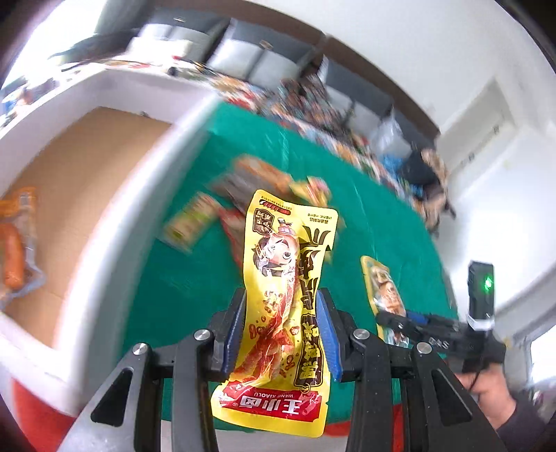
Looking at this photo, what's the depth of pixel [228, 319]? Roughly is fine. around 0.09m
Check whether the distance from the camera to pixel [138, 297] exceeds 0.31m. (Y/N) N
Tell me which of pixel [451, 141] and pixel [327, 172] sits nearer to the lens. pixel [327, 172]
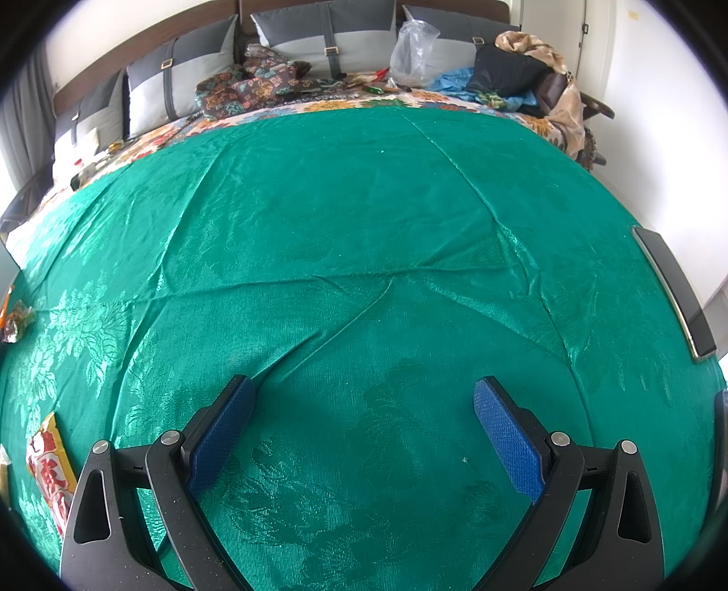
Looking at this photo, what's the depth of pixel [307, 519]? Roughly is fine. around 0.08m
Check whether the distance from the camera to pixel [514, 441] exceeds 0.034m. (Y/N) Y
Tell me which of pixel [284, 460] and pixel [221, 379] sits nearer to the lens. pixel [284, 460]
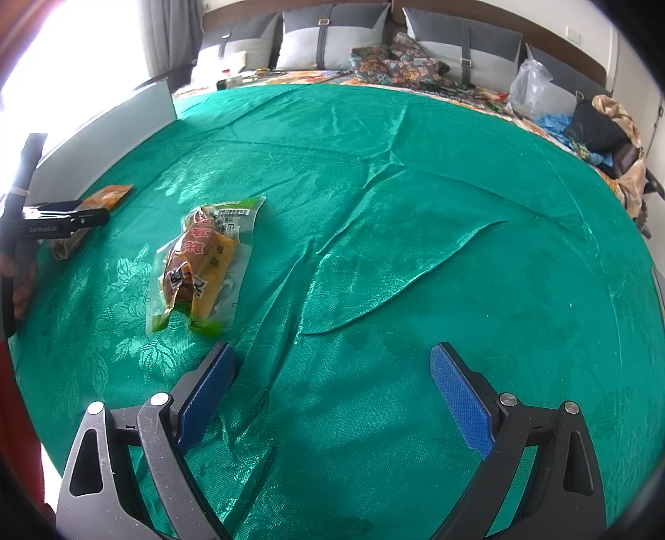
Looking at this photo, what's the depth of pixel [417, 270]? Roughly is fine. around 0.15m
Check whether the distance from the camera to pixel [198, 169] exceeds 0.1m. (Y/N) Y
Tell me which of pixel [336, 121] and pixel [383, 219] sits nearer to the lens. pixel [383, 219]
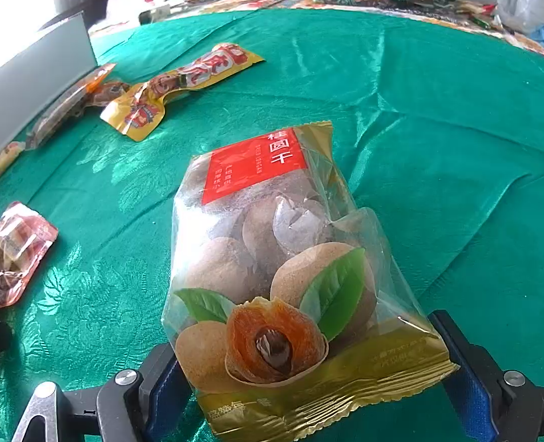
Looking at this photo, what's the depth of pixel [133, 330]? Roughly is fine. around 0.12m
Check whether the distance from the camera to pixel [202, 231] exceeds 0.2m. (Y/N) N
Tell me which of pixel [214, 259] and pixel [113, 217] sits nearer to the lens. pixel [214, 259]
